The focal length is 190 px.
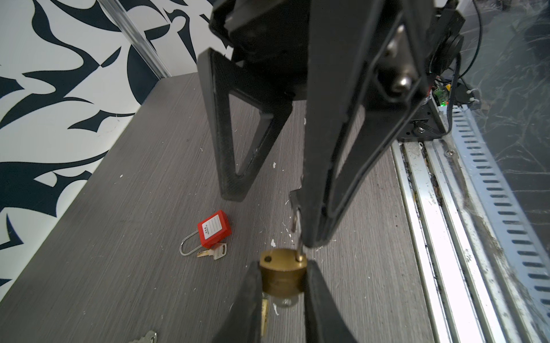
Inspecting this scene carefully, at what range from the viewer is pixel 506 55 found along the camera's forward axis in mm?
376

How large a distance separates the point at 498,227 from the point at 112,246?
0.609m

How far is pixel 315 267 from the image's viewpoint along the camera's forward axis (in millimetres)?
86

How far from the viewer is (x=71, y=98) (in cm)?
50.8

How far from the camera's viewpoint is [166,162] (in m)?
0.458

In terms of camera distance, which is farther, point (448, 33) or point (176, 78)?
point (176, 78)

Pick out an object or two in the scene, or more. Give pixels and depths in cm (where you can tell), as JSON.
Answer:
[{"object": "red padlock", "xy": [213, 229], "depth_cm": 31.0}, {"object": "shackle", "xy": [300, 247]}, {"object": "brass padlock", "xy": [283, 280], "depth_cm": 8.3}]

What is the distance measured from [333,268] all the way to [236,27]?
273 mm

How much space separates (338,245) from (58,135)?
696 millimetres

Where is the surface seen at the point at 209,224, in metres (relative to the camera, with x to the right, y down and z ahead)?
(-0.119, 0.094, 0.316)

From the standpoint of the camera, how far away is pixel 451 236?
0.820 feet

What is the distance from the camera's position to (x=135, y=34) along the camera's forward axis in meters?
0.651

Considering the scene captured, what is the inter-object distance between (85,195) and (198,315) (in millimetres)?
429

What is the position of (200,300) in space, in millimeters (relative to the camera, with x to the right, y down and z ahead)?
(-118, 185, 278)

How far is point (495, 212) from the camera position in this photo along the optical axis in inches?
9.76

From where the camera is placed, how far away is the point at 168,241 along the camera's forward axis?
34.2cm

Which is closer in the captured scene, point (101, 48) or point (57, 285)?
point (57, 285)

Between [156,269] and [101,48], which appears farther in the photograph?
[101,48]
